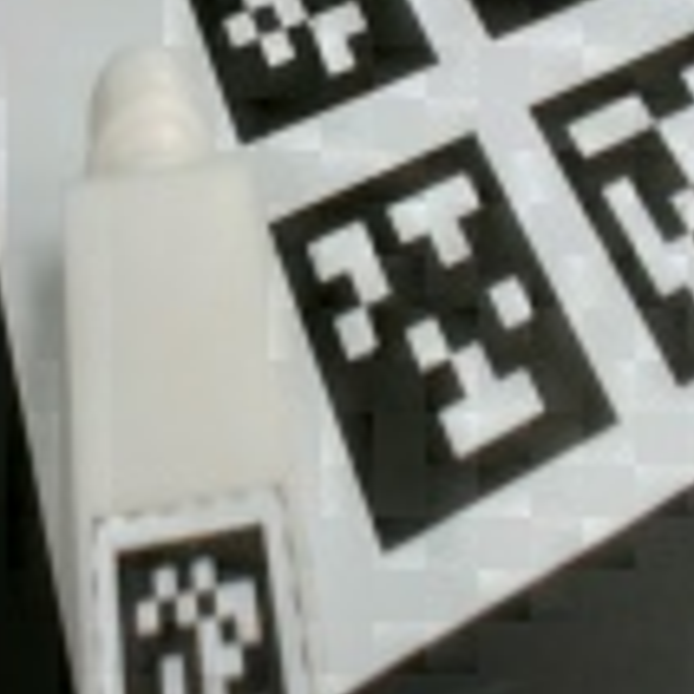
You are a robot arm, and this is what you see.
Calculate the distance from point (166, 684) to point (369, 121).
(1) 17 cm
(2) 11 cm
(2)
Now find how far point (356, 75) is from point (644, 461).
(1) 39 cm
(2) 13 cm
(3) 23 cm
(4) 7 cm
(4)
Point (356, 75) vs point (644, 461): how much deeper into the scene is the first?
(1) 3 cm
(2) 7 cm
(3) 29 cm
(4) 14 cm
(1)
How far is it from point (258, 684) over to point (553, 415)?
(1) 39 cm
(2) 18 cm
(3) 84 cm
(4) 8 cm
(4)
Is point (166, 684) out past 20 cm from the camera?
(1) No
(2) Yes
(1)
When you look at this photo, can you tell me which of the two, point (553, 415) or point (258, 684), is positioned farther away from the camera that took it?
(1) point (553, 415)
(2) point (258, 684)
(1)
